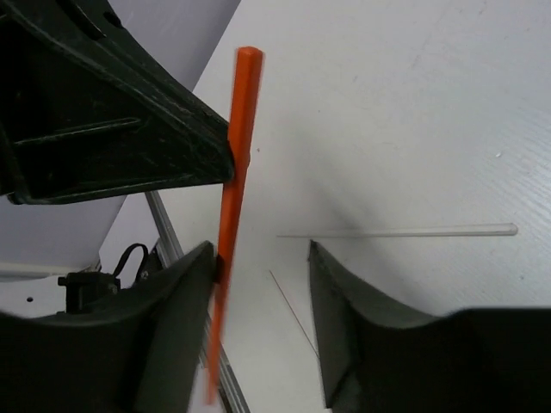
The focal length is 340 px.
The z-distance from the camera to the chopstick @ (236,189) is 4.7 inches.
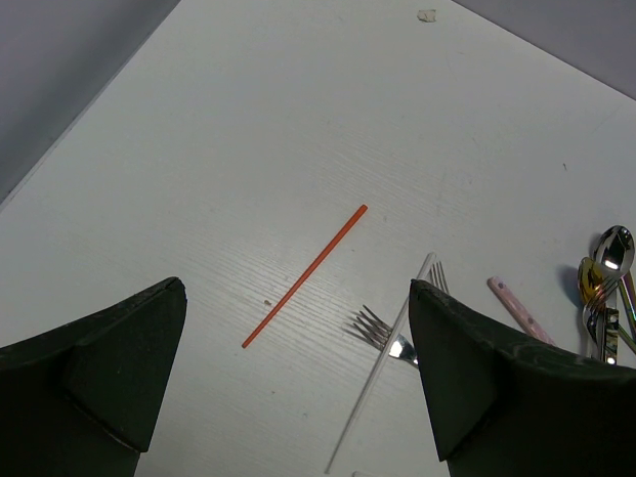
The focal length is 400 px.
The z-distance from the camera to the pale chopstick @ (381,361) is 14.9 inches.
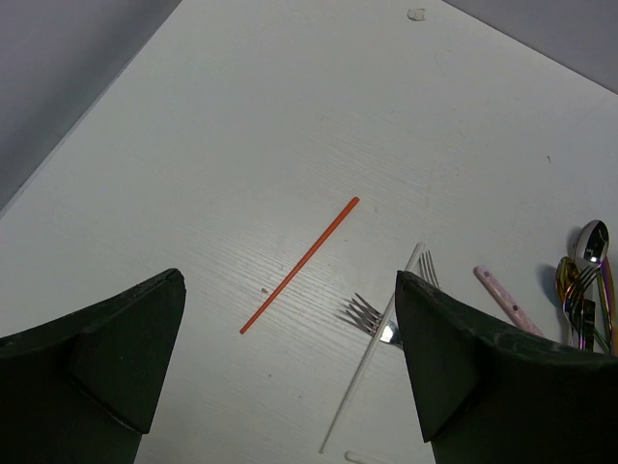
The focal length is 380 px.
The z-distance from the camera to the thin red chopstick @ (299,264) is 15.3 inches.
